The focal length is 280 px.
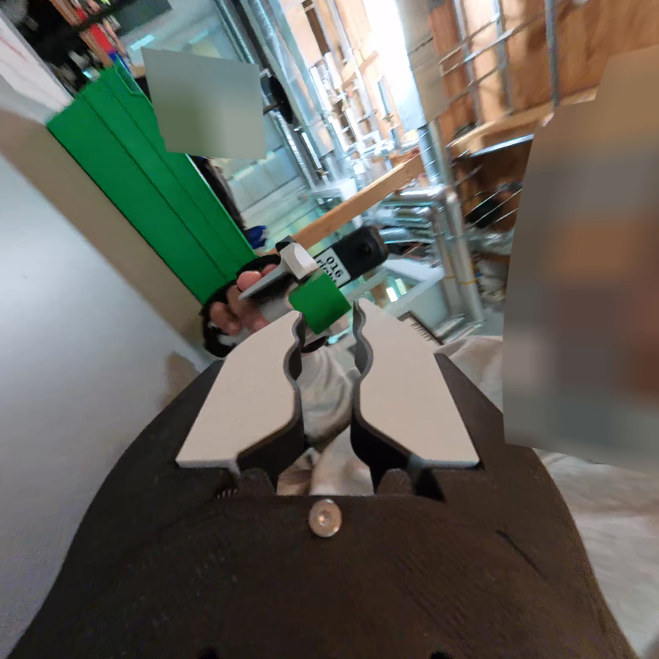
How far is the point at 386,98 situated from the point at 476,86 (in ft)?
2.81

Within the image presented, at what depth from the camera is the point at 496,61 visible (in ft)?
7.77

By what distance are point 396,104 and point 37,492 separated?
3.18 m

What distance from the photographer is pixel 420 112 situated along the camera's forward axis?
2275 mm

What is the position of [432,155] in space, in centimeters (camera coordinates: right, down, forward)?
(94.9, -159.7, 253.4)

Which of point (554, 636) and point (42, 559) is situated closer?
point (554, 636)

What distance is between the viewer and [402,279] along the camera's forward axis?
13.288 feet

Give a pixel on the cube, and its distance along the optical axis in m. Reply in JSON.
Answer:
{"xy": [318, 309], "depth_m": 0.152}

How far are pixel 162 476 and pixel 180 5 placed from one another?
7615mm

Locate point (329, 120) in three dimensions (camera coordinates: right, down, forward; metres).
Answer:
(-0.003, -3.064, 4.050)

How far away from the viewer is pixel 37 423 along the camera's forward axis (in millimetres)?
105

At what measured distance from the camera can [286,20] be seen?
351.2cm

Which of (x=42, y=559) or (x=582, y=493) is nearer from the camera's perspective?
(x=42, y=559)

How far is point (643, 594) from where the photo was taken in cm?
16.2

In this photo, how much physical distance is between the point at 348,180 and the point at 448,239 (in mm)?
2350

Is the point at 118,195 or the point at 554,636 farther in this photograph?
the point at 118,195

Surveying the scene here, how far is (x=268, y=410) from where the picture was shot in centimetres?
7.5

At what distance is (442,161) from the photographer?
2.55m
